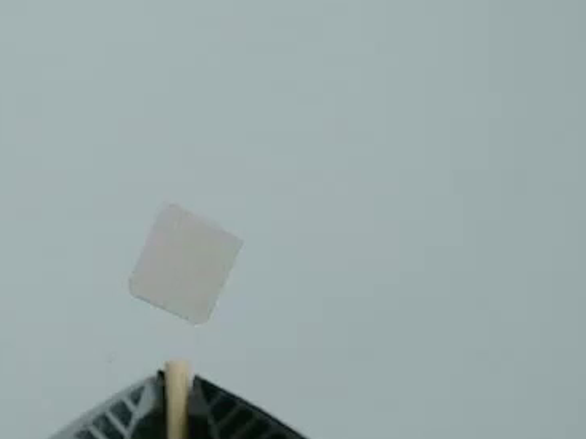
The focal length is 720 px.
Operator: What depth does the camera see the spot at (340, 209) at?
a. 436 mm b. 215 mm
Robot: a
Operator: How far does the spot at (238, 187) lie from the point of view of this shot?
a. 408 mm b. 116 mm c. 218 mm d. 766 mm
Robot: a
Operator: I'd like the distance from the camera to the spot at (312, 142).
a. 800 mm b. 225 mm c. 425 mm d. 1507 mm
Robot: c
Operator: How far into the scene is the spot at (305, 32), counting from the camera?
a. 419 mm b. 849 mm
Robot: a
Operator: The spot at (340, 209) and the spot at (238, 187): distance?
a. 66 mm b. 42 mm
Robot: a
